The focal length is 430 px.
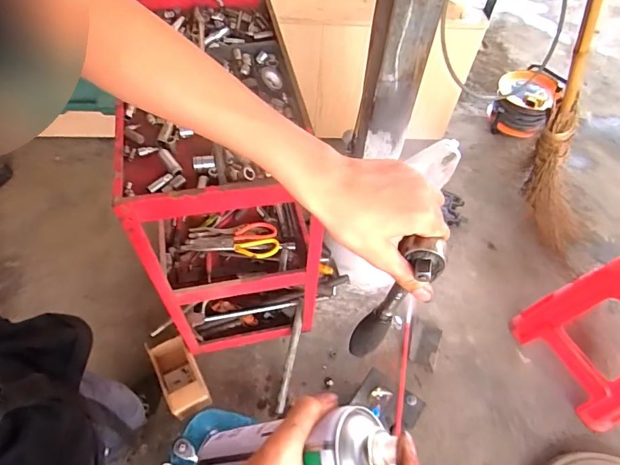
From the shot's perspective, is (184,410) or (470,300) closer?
(184,410)

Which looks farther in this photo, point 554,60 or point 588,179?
point 554,60

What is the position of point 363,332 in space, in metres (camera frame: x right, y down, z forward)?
(0.061, 0.115, 0.493)

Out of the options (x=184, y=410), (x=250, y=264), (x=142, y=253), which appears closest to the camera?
(x=142, y=253)

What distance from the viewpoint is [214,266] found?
1077 millimetres

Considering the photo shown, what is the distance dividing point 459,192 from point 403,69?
90.3cm

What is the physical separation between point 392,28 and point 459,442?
111.8 centimetres

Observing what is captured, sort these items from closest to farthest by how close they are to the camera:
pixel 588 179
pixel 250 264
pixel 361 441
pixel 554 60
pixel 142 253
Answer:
pixel 361 441, pixel 142 253, pixel 250 264, pixel 588 179, pixel 554 60

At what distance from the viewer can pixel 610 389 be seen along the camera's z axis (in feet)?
3.87

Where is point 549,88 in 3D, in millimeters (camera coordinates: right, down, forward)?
(1022, -613, 1856)

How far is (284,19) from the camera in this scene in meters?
1.44

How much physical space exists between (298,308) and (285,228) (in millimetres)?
271

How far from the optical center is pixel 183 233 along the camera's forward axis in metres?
1.12

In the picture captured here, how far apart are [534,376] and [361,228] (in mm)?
1328

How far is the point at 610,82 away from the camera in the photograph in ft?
7.48

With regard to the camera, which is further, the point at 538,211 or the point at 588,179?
the point at 588,179

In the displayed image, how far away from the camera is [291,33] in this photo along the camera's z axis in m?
1.48

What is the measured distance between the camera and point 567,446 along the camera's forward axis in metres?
1.25

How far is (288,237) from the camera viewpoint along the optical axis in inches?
44.56

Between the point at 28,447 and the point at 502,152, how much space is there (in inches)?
72.69

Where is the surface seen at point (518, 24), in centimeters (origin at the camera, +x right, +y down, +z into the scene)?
(117.0, -116.3, 244.7)

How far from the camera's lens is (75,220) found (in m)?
1.63

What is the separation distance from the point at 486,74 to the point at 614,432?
5.645 feet
